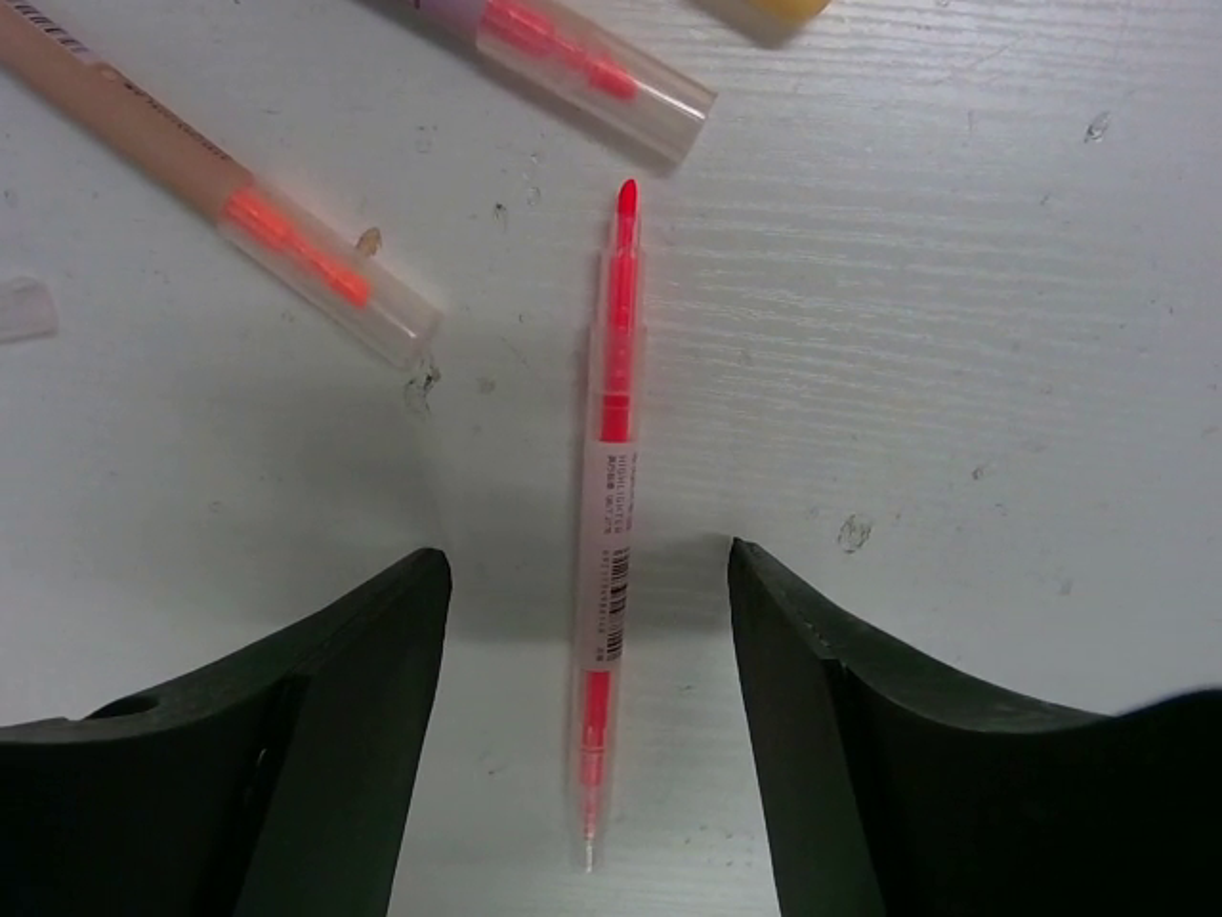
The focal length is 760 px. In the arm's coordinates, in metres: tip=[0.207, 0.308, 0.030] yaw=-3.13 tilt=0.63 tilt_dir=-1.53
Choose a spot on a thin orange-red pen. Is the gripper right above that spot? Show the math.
Thin orange-red pen: pixel (608, 516)
Where the gripper would land: (588, 556)
Gap right in the picture ≈ 0.004 m
Gap up in the picture ≈ 0.008 m
Picture right, in the arm's axes = (cos(yaw), sin(yaw)) = (cos(-3.13), sin(-3.13)) = (-1.000, -0.012)
Picture up, in the arm's axes = (-sin(yaw), cos(yaw)) = (0.012, -1.000)
Move = gap right × picture right + gap up × picture up = 0.004 × (-1.000, -0.012) + 0.008 × (0.012, -1.000) = (-0.004, -0.008) m
Target = tip + move = (0.207, 0.308) + (-0.004, -0.008) = (0.203, 0.300) m
Length of the move = √((-0.004)² + (-0.008)²) = 0.009 m
Lined up (within 0.02 m)? 0.009 < 0.02, so yes
